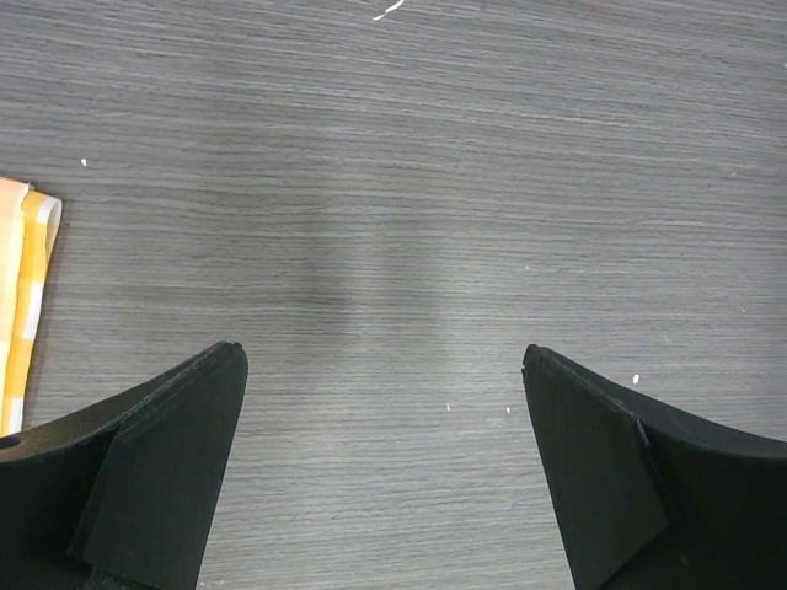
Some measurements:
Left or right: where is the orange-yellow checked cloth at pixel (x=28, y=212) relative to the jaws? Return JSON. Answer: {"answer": "left"}
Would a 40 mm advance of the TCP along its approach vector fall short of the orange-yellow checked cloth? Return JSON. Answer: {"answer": true}
